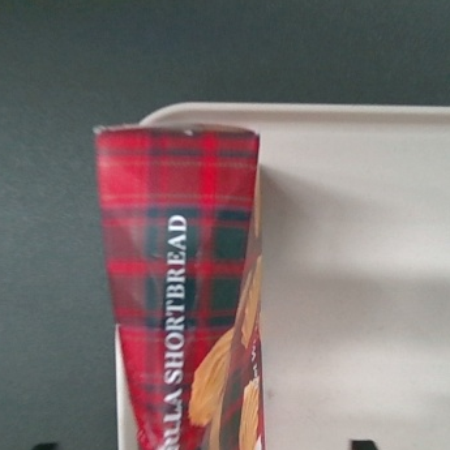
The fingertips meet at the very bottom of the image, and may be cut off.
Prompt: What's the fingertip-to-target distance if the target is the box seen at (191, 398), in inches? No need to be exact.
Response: 2 in.

